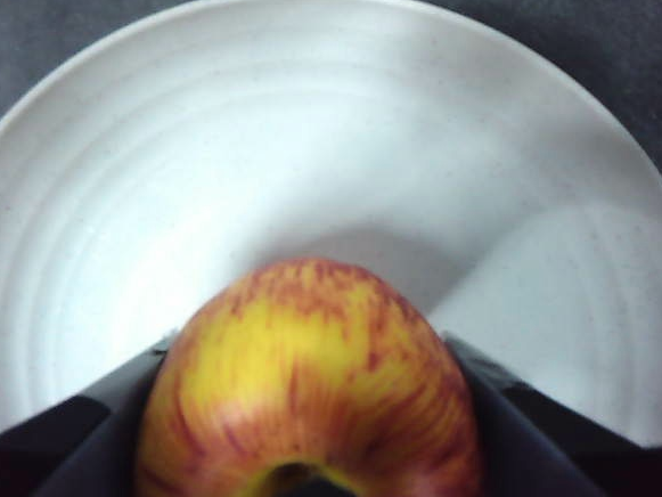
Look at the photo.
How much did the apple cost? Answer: Can't tell from the photo.
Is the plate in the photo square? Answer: No, it's round.
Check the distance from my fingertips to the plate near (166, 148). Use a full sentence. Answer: From the end effector fingertips to the plate near (166, 148) it is 0.064 metres.
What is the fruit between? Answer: The apple is between the two dark jaws of the gripper.
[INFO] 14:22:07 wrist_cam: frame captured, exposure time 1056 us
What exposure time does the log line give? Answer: The log line gives an exposure time of 1056 us.
